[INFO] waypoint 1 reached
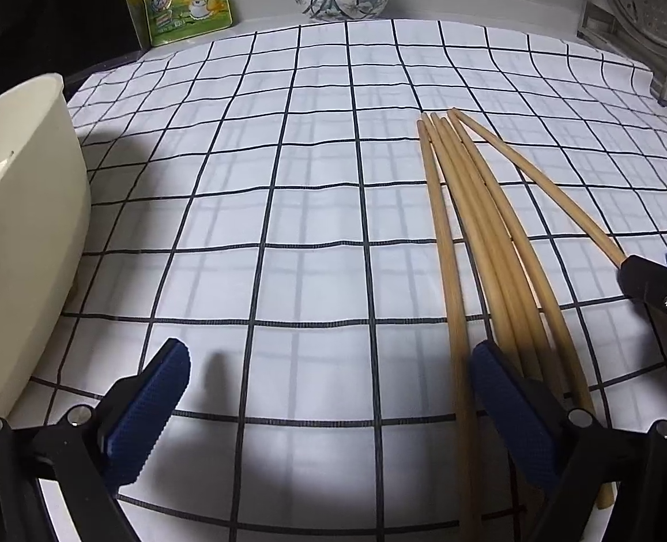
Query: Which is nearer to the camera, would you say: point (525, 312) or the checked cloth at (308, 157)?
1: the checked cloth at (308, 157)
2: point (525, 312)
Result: 2: point (525, 312)
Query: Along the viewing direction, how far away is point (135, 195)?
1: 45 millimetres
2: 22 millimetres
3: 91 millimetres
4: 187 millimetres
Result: 4: 187 millimetres
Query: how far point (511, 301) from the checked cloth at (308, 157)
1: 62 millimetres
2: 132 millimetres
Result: 2: 132 millimetres
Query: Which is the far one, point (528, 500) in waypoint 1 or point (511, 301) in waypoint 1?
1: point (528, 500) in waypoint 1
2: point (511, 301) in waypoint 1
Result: 2: point (511, 301) in waypoint 1
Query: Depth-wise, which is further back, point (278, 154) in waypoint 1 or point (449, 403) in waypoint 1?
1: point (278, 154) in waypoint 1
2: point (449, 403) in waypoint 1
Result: 1: point (278, 154) in waypoint 1
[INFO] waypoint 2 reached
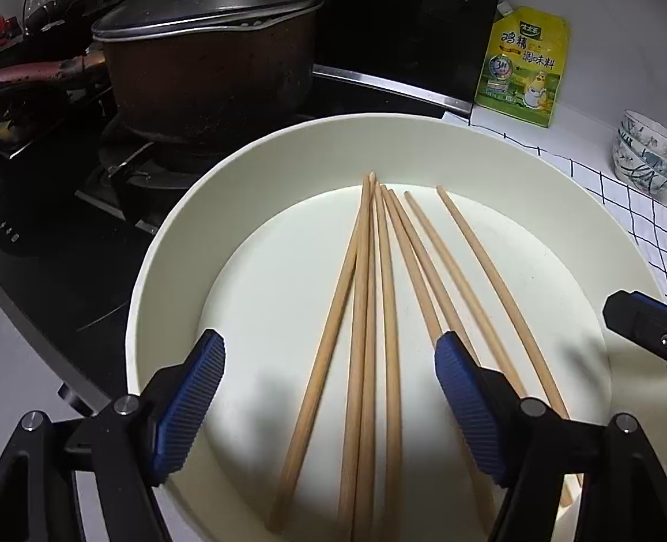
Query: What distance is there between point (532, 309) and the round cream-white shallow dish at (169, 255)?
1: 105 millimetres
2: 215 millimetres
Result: 2: 215 millimetres
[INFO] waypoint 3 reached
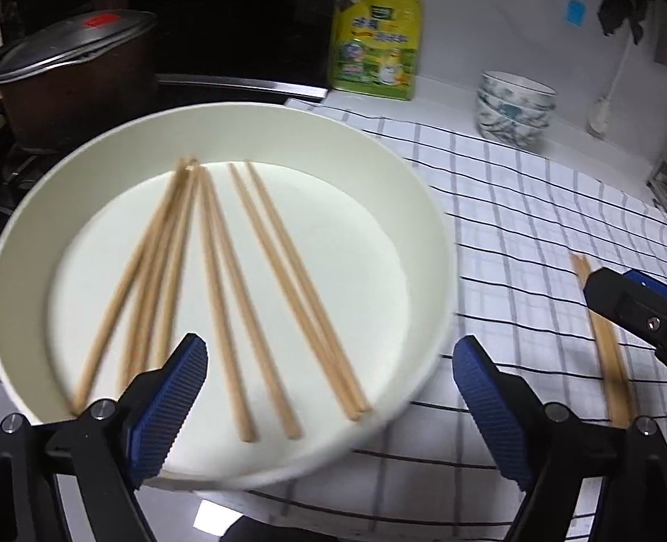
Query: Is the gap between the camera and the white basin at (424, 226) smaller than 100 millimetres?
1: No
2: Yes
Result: 1: No
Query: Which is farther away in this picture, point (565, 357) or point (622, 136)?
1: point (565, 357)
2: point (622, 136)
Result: 2: point (622, 136)
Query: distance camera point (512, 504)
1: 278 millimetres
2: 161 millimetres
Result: 2: 161 millimetres
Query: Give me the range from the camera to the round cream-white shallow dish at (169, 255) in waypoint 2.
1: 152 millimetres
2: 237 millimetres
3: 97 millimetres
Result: 1: 152 millimetres
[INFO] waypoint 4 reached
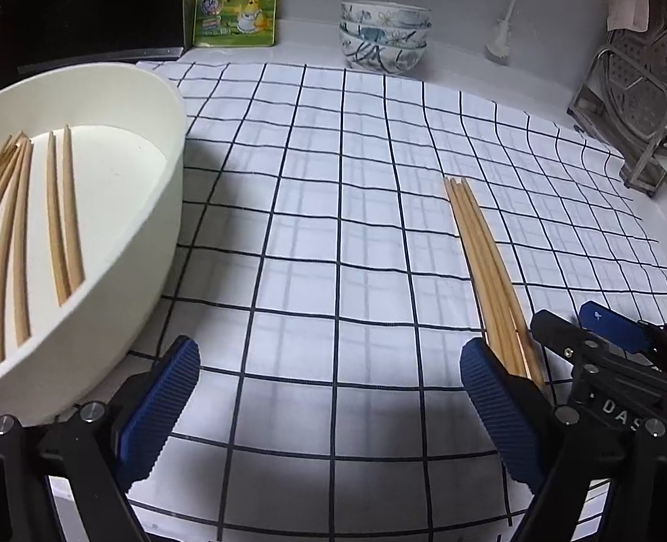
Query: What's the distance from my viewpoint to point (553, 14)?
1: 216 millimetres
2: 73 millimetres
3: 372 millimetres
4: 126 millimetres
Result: 3: 372 millimetres
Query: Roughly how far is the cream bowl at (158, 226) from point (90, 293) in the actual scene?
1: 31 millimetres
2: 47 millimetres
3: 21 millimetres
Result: 2: 47 millimetres
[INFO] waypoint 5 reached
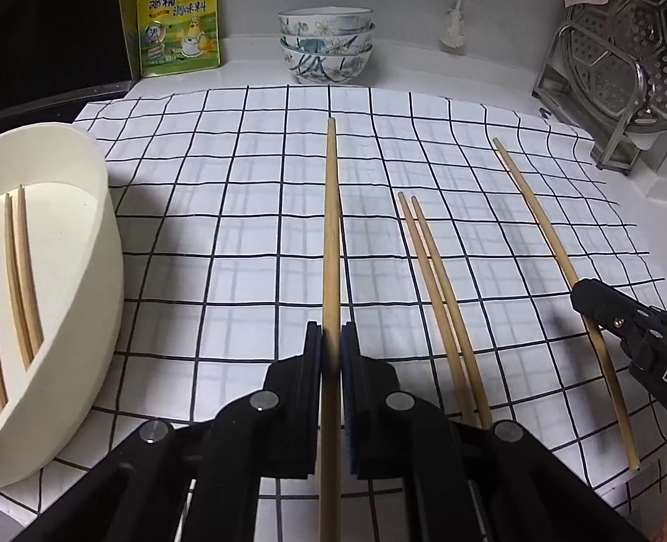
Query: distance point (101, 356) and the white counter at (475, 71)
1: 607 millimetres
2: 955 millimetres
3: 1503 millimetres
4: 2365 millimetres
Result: 1: 607 millimetres
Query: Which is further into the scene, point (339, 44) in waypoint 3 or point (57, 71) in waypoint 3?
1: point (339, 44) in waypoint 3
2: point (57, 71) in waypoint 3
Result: 1: point (339, 44) in waypoint 3
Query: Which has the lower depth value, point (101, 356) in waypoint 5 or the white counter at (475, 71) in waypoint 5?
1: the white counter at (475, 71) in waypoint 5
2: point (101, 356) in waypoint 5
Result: 2: point (101, 356) in waypoint 5
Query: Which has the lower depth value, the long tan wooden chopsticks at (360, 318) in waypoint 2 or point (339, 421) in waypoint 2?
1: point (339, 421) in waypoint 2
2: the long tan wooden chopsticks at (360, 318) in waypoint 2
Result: 1: point (339, 421) in waypoint 2
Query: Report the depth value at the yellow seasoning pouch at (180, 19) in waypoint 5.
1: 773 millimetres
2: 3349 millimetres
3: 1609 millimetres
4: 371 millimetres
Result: 4: 371 millimetres
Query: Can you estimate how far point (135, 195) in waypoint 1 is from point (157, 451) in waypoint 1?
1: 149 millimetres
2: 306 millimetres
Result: 1: 149 millimetres
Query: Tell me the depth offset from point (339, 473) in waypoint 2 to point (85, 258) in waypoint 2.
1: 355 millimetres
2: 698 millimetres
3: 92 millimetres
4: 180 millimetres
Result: 3: 92 millimetres
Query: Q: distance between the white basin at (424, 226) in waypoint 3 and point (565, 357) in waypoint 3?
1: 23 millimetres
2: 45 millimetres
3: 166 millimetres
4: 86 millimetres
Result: 3: 166 millimetres
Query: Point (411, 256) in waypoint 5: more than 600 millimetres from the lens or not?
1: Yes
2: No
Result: 2: No
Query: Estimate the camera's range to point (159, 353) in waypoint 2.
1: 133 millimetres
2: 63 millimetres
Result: 1: 133 millimetres
